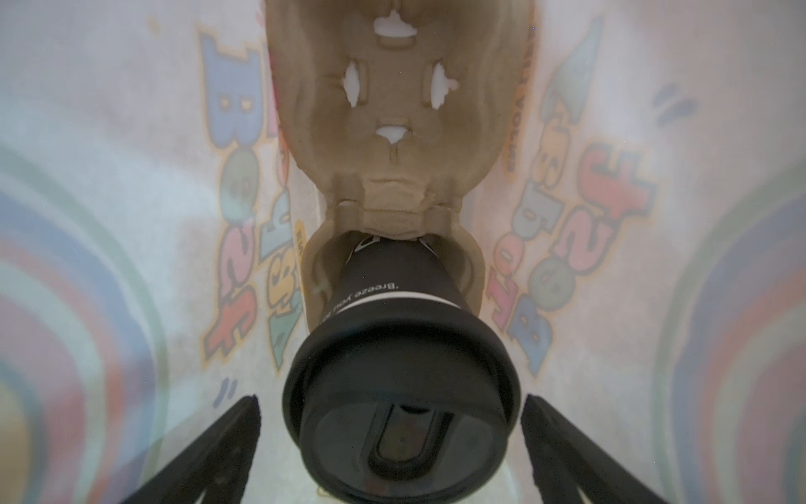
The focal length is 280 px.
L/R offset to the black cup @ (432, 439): Right 1.2 cm.
